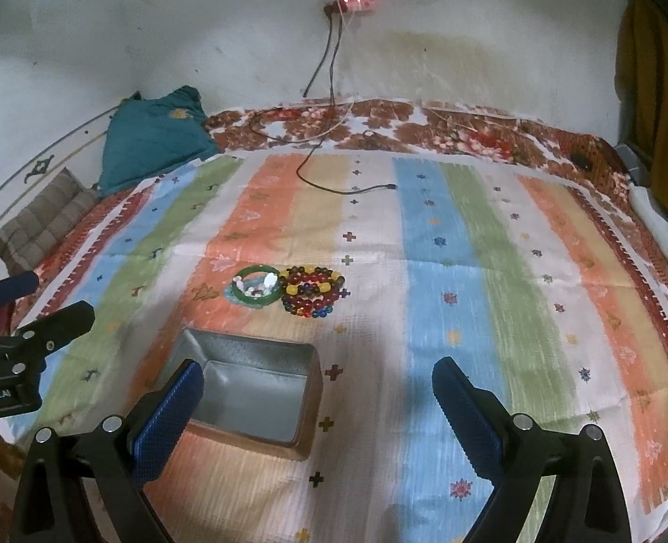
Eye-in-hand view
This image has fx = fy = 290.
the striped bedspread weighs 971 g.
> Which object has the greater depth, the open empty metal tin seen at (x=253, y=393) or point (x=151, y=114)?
point (x=151, y=114)
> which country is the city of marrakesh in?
marrakesh is in morocco.
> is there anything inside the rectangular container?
no, it's empty.
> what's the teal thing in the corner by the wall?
it looks like a teal pillow or cushion.
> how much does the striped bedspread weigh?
it weighs 971 g.
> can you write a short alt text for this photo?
black robot grippers reach over a striped bedspread with a metal tin and some beaded bracelets on it.
